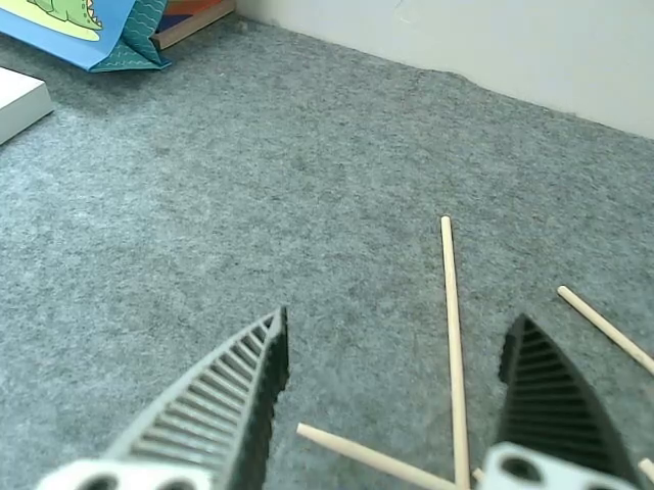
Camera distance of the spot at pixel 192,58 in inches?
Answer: 15.8 in.
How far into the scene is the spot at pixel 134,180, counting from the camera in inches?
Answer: 11.4 in.
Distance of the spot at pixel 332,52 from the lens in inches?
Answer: 17.3 in.
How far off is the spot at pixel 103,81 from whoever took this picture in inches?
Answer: 14.3 in.
